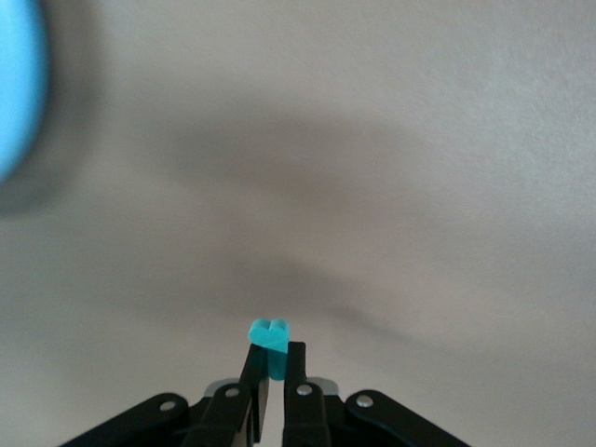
the surface at (17, 198)/the surface at (298, 124) closer to camera = surface at (298, 124)
camera range to the surface at (19, 255) (cm) = 23
closest to lens, the surface at (422, 63) or the surface at (31, 247) = surface at (422, 63)
sensor-to-surface at (57, 54) distance (cm) = 19
